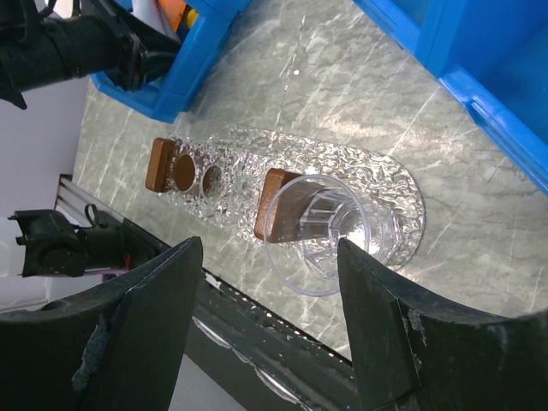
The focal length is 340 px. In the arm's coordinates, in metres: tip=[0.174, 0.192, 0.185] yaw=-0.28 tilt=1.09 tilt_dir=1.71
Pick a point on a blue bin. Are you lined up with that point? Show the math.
Blue bin: pixel (163, 102)
Going straight down, the gripper lands at: (404, 236)
Error right in the image ≈ -0.286 m
Error up in the image ≈ 0.171 m
Image right, in the arm's axes = (cos(yaw), sin(yaw)) = (cos(-0.28), sin(-0.28)) = (0.961, -0.276)
Image up, in the arm's axes = (-sin(yaw), cos(yaw)) = (0.276, 0.961)
Move = error right · image right + error up · image up = -0.286 · (0.961, -0.276) + 0.171 · (0.276, 0.961) = (-0.228, 0.243) m
Goal = tip + move = (0.174, 0.192) + (-0.228, 0.243) = (-0.054, 0.435) m
Distance to move = √((-0.228)² + 0.243²) = 0.333 m
Lined up (within 0.02 m)? 0.333 ≥ 0.02, so no
